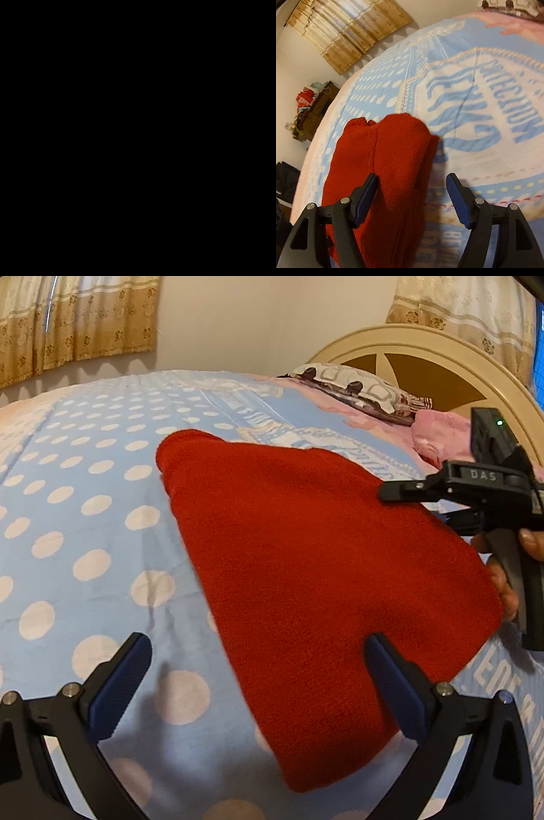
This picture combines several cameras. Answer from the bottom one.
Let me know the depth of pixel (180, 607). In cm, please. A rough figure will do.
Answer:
Approximately 15 cm
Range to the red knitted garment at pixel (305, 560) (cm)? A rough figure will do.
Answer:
Approximately 15 cm
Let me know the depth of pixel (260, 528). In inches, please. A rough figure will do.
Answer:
Approximately 6 in
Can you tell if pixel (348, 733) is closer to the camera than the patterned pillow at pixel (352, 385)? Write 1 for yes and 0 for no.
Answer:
1
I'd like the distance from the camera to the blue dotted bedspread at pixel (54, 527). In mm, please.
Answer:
Approximately 163 mm
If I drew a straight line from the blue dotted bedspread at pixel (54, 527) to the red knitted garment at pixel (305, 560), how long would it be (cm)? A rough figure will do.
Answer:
Approximately 21 cm
